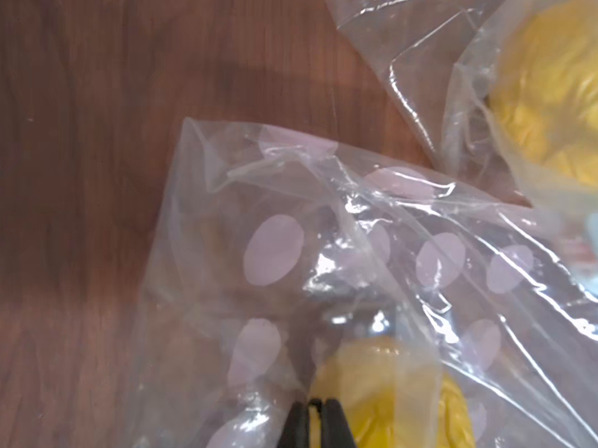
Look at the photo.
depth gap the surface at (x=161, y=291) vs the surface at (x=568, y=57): 0.029 m
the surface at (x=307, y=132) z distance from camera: 0.149 m
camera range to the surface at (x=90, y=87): 0.127 m
